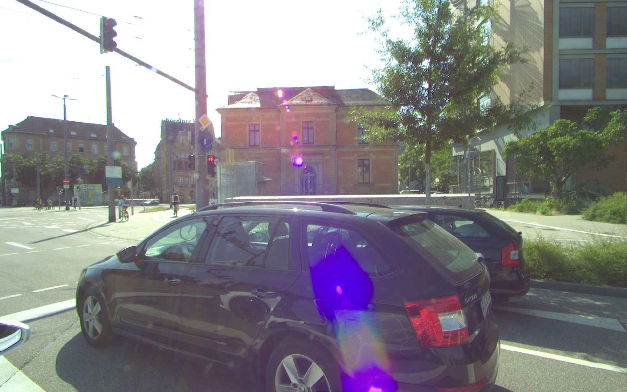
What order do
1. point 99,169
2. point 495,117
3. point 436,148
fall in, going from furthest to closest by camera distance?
point 99,169, point 436,148, point 495,117

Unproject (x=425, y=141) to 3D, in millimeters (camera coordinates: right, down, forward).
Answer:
(2553, -1323, 7331)

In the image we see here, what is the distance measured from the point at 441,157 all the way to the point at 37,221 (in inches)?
1051

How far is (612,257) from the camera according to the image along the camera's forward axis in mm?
5510

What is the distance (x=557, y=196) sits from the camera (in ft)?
73.6

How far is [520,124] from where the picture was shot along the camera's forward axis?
6.29 meters

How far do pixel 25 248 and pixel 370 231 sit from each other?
13.4m

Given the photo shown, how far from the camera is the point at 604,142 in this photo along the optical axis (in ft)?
62.4

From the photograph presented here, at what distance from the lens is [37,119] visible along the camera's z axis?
74.4 metres

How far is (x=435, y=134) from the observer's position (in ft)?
24.2

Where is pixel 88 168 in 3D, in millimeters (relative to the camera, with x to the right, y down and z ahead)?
(-51724, -7365, 73488)

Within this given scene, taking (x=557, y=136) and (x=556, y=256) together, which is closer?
(x=556, y=256)

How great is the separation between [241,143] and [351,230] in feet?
118

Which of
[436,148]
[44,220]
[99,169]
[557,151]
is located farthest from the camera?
[99,169]

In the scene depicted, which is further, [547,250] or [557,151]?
[557,151]

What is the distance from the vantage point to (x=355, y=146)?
35.7 metres

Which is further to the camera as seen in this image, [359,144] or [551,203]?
[359,144]

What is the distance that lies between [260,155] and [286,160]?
3212 millimetres

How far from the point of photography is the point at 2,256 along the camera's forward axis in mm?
9116

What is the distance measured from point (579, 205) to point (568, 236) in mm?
11163

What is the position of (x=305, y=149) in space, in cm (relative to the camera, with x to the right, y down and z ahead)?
(-88, -553, 3537)

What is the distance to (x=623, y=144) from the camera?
21.7 m

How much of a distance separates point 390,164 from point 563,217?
62.1ft
